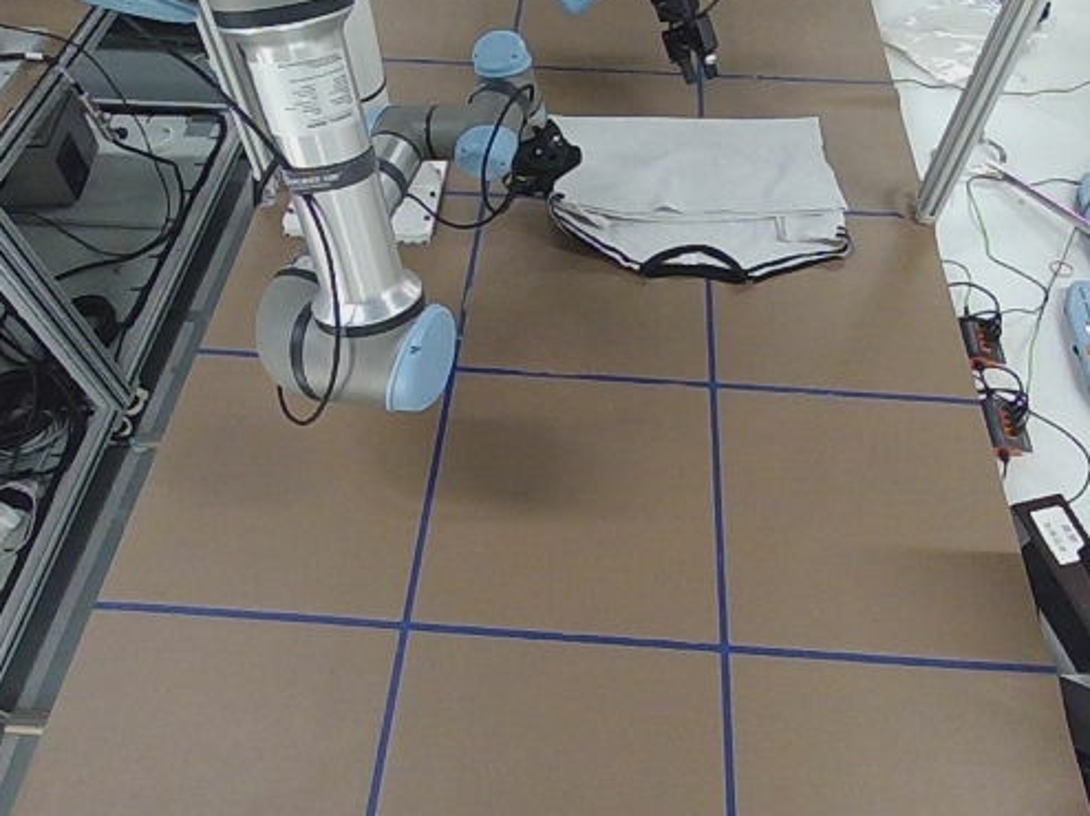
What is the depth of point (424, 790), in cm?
91.4
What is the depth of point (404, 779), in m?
0.921
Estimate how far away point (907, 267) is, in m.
1.384
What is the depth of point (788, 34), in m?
1.790
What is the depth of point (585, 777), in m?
0.922
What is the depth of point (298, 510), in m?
1.117
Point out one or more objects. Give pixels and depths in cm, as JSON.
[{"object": "clear plastic sheet", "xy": [947, 29], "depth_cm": 197.2}]
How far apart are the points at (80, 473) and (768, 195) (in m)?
1.715
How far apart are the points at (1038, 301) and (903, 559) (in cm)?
69.2
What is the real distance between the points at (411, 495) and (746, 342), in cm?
57.0
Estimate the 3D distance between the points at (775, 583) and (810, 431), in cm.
25.0
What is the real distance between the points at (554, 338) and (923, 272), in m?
0.640
